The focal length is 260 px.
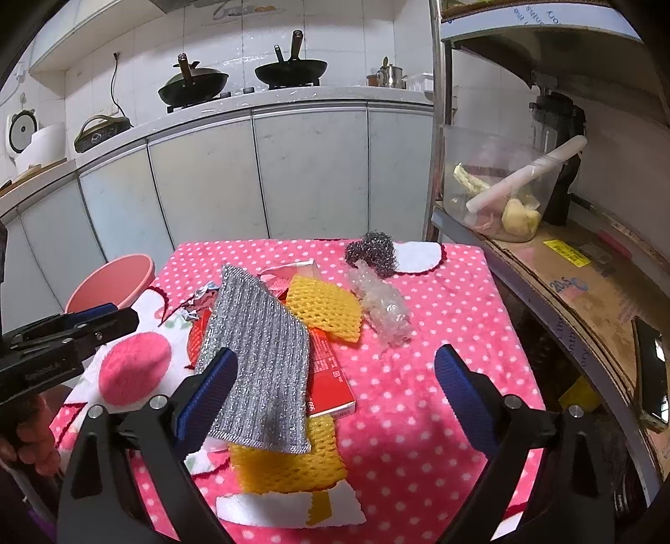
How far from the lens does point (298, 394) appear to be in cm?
16.8

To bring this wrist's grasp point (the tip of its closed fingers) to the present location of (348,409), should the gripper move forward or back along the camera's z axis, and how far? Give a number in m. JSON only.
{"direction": "forward", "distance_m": 0.051}

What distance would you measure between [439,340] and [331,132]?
0.788m

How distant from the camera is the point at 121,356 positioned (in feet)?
0.729

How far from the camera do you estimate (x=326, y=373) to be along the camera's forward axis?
7.82 inches

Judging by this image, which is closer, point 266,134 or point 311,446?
point 311,446

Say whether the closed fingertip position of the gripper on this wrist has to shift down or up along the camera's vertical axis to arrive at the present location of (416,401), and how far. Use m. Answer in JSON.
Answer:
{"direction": "down", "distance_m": 0.072}

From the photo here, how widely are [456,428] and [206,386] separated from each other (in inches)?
7.54

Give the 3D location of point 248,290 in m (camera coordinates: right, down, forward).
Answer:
(-0.069, 0.012, 0.194)

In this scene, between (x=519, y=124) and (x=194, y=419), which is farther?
(x=519, y=124)

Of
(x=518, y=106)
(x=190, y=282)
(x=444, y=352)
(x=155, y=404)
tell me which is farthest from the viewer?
(x=518, y=106)

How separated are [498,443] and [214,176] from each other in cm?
94.9

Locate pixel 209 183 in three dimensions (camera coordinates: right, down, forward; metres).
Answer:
(-0.443, -0.320, 0.787)

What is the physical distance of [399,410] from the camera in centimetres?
19.0

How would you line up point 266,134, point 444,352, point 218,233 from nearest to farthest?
point 444,352 < point 266,134 < point 218,233

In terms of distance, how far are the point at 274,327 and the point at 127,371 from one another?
202 mm

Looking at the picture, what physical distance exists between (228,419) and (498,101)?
98.6 cm

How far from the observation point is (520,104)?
18.84 inches

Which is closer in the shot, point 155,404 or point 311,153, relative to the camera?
point 155,404

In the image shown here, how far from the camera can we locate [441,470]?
0.139 meters

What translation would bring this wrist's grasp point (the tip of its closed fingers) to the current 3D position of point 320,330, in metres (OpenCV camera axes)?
(-0.015, 0.014, 0.106)

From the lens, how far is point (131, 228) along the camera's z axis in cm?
77.5

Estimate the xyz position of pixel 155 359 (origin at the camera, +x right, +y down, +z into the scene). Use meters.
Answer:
(-0.204, 0.095, 0.228)

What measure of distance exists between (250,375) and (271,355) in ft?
0.074

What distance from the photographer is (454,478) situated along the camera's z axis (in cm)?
13.1

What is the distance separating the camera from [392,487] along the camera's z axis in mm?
134

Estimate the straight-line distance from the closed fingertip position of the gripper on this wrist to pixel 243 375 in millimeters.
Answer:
77
